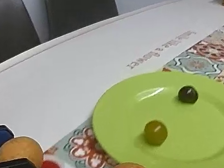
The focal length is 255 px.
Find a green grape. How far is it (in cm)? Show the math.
Pixel: (155, 132)
Endpoints: (152, 146), (158, 121)
Apparent size = sqrt((158 - 152)^2 + (146 - 121)^2) = 26 px
Actual size: about 2.9 cm
Distance from the camera = focal length * actual size / apparent size = 255 * 2.9 / 26 = 28.4 cm
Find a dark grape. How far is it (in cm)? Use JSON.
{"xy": [187, 94], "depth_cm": 35.4}
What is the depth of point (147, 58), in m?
0.495
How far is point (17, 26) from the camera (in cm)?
81.7
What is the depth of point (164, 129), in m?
0.290
